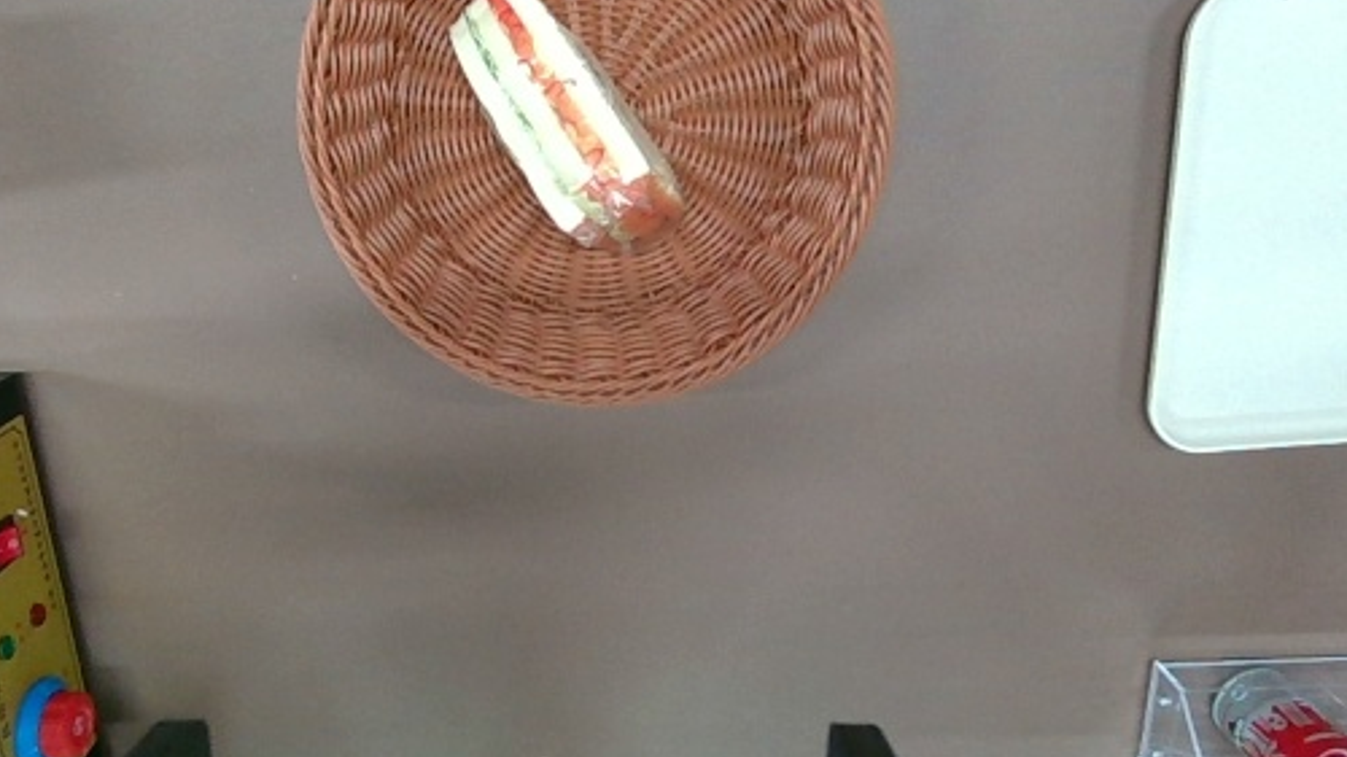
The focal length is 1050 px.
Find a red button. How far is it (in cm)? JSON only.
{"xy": [4, 545], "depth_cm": 58.7}
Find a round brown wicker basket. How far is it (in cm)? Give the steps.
Pixel: (777, 257)
Edges: (297, 95), (893, 95)
Span in the image = 893 - 297 = 596 px
True span ~ 29.0 cm
Distance from the camera = focal length * true span / span in the image = 1050 * 29.0 / 596 = 51.1 cm
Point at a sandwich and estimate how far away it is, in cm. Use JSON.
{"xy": [561, 109], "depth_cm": 46.8}
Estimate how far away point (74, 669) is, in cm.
66.0
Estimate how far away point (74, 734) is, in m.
0.634
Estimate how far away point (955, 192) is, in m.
0.576
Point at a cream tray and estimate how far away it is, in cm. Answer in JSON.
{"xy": [1316, 200], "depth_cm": 57.5}
